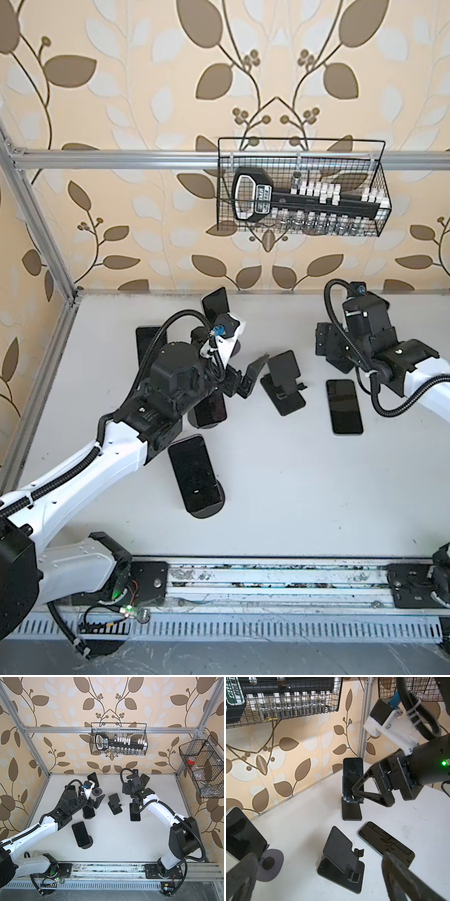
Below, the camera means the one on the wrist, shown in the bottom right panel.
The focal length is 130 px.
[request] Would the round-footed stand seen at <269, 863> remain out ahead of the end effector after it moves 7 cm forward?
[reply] Yep
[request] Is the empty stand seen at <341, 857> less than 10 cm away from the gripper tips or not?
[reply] Nope
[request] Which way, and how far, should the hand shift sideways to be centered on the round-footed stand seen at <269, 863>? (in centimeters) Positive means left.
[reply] 14.3
